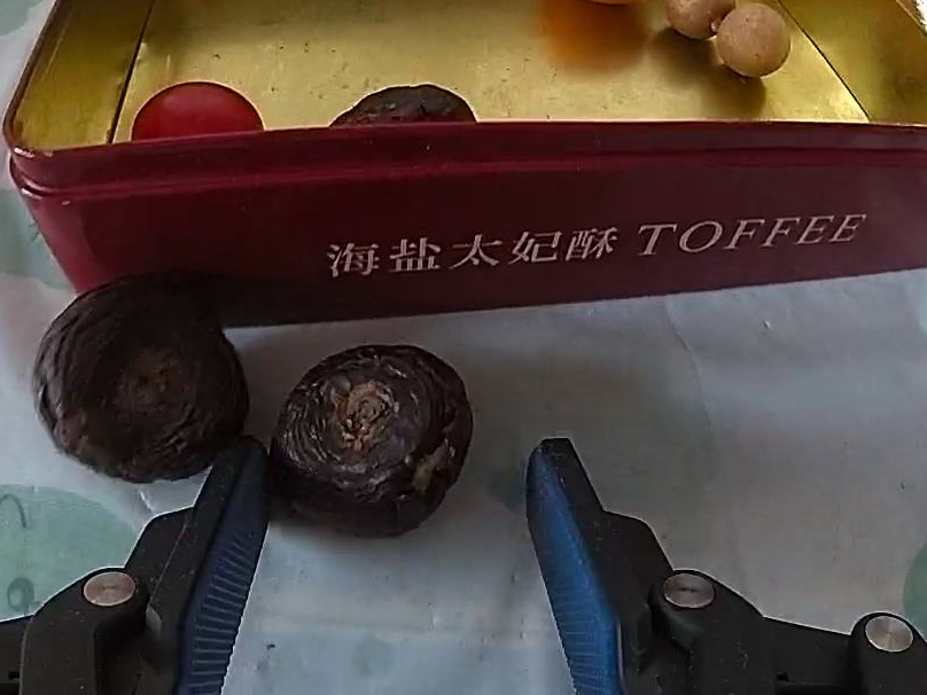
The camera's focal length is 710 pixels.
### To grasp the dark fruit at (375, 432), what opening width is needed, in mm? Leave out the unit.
31

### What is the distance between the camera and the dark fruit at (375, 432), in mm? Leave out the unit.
110

